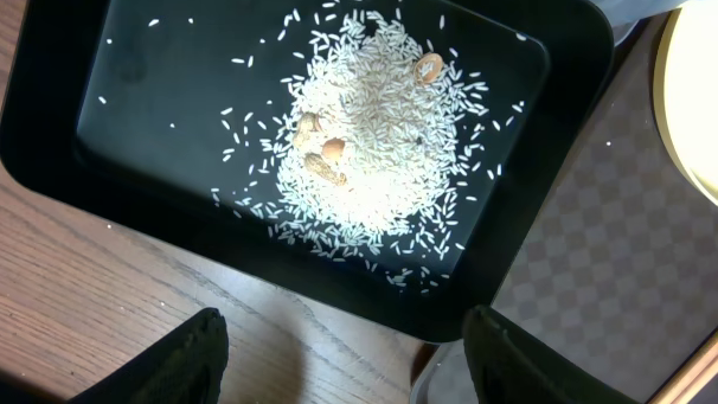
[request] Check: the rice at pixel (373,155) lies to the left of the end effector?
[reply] no
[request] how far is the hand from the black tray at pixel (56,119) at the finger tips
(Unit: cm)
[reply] 21.6 cm
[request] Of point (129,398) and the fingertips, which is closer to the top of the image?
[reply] the fingertips
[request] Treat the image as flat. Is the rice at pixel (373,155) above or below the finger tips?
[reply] above
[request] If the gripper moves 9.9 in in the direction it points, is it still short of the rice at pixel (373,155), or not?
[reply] no
